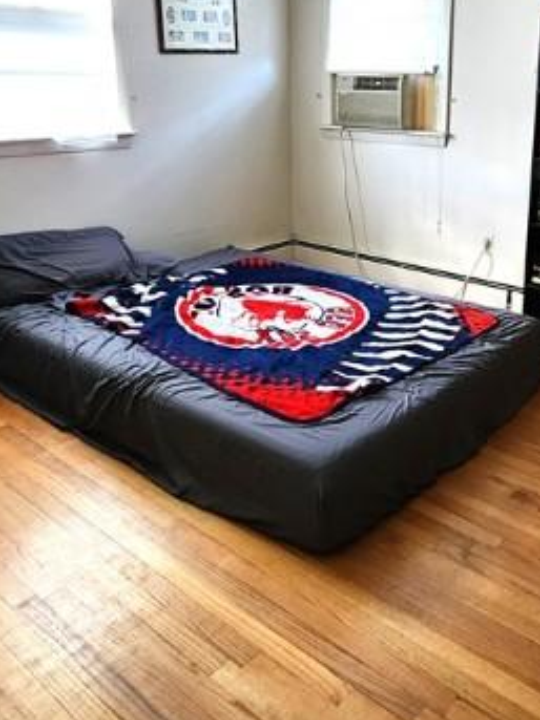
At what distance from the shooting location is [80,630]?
1.93 metres

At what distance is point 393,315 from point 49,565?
5.34 feet

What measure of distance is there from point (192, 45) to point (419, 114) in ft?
4.70

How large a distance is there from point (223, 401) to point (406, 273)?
228cm

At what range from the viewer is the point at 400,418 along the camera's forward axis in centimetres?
221

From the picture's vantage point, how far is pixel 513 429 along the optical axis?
107 inches

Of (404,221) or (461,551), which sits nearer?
(461,551)

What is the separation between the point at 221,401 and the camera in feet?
7.71

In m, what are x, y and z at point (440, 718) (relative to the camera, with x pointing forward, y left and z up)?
(1.62, -0.39, -0.77)

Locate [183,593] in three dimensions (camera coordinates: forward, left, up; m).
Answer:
(2.02, 0.22, -0.61)

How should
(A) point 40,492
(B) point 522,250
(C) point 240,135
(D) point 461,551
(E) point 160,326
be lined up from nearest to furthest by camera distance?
(D) point 461,551, (A) point 40,492, (E) point 160,326, (B) point 522,250, (C) point 240,135

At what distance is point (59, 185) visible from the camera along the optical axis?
11.9 feet

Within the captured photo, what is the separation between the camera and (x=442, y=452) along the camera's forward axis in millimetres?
2384

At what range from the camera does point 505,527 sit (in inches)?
85.4

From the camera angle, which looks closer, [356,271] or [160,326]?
[160,326]

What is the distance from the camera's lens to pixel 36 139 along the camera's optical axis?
3411 millimetres

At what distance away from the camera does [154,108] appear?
3836mm

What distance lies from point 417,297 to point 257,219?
69.7 inches

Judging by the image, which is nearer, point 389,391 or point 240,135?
point 389,391

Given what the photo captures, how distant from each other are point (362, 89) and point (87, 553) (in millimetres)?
3093

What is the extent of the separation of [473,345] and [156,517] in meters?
1.35

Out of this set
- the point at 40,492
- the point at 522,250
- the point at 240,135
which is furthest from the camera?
the point at 240,135

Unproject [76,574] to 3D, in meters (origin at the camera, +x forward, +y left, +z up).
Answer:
(2.13, 0.53, -0.57)
